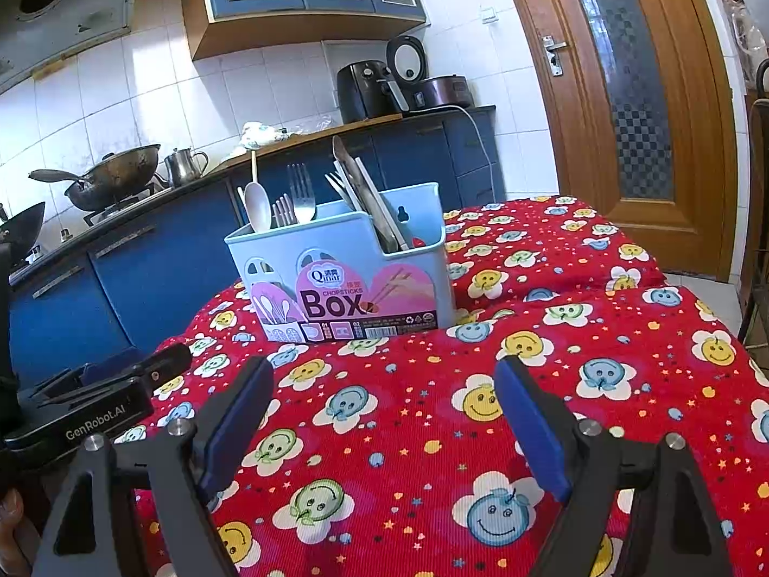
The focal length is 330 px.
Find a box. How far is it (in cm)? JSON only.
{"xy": [319, 279], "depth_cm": 26.5}
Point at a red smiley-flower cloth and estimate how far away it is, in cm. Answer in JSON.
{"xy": [382, 478], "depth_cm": 14.5}
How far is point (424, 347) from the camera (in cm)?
24.2
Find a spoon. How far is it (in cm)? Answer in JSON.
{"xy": [256, 201], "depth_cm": 31.3}
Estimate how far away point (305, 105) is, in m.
1.339
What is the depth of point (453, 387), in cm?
19.3
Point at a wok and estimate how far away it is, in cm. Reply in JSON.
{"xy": [124, 174], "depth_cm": 65.9}
